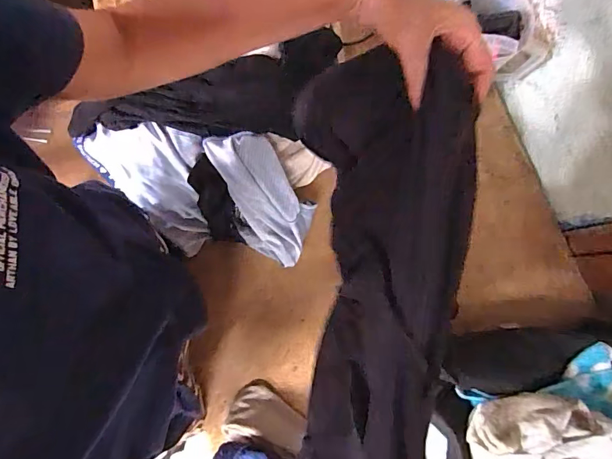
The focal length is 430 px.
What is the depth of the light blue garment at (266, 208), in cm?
64.4
